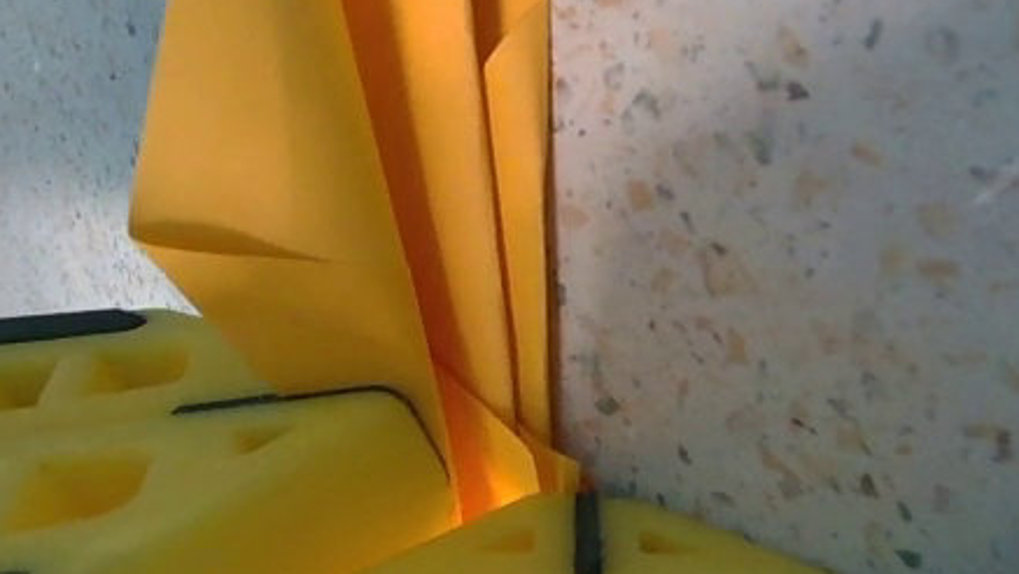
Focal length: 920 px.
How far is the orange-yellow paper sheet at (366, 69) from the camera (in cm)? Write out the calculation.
True span ≈ 3.4 cm
Opposite edges: (153, 82), (546, 59)
Apparent span = √((546 - 153)² + (82 - 59)²) = 394 px
Depth = focal length · true span / apparent span = 920 · 3.4 / 394 = 7.9 cm
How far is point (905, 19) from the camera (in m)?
0.056
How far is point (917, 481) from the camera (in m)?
0.064
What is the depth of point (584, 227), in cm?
8.4
